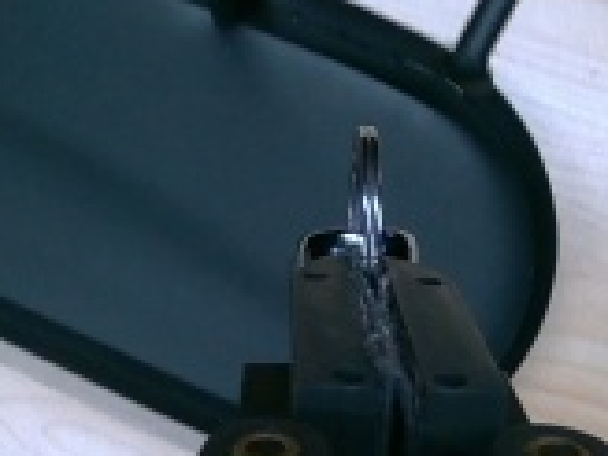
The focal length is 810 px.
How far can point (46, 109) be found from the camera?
316 mm

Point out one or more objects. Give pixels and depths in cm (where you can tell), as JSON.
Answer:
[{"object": "small metal ring", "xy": [365, 194]}, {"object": "tray", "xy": [72, 113], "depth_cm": 31.5}]

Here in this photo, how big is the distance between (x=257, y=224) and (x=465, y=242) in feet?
0.25

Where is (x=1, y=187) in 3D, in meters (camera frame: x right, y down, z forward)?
(-0.117, -0.015, 0.313)

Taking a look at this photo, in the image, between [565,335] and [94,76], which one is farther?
[94,76]

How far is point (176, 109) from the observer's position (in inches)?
12.28

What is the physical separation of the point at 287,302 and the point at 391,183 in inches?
2.31

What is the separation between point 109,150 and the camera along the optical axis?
31.2 centimetres

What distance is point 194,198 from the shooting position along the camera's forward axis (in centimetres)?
30.8

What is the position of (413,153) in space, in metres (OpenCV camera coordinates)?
(0.041, -0.027, 0.304)

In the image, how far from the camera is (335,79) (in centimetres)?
30.9

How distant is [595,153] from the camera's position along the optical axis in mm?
302

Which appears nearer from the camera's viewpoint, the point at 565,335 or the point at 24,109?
the point at 565,335

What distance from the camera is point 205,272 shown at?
30.4 cm

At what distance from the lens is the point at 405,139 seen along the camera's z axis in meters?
0.30

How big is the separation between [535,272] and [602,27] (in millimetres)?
96

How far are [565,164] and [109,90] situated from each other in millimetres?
175
